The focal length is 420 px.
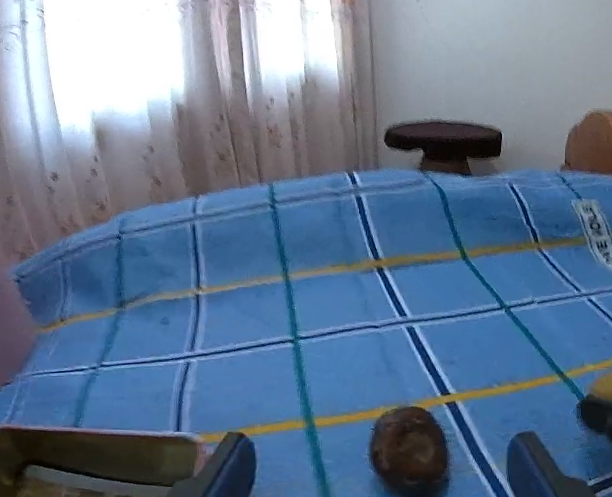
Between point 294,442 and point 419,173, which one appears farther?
point 419,173

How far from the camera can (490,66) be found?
2.096 m

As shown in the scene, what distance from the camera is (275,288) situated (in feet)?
1.119

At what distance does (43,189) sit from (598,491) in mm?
1116

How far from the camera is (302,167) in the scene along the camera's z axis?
1906mm

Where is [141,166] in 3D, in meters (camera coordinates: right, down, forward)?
(-0.487, -0.254, 1.151)

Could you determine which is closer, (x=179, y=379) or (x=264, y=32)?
(x=179, y=379)

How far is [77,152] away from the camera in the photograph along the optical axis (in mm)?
957

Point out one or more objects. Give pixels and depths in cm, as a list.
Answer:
- dark stool (442,141): 188.6 cm
- dark brown wrinkled fruit (408,461): 15.1 cm
- pink metal tin (50,442): 17.4 cm

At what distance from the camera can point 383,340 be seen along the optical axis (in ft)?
0.870

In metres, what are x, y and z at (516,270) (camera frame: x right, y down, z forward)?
(0.178, 0.014, 0.322)

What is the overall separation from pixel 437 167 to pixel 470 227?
1761 mm

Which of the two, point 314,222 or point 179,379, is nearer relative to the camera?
point 179,379

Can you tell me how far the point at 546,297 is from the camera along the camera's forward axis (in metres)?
0.283

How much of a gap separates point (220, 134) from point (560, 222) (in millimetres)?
1190

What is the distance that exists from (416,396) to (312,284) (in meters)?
0.146

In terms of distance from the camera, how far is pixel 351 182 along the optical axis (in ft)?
1.295

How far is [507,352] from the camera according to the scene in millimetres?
236
